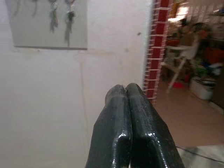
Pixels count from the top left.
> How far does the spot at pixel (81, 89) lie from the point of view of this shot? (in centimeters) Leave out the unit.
72
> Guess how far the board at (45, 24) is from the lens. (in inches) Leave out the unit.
24
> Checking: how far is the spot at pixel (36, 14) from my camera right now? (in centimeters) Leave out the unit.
58
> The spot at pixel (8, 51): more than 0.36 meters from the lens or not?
yes
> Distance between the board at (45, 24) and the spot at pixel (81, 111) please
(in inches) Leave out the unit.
17
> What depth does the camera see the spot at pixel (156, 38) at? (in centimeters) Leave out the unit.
70
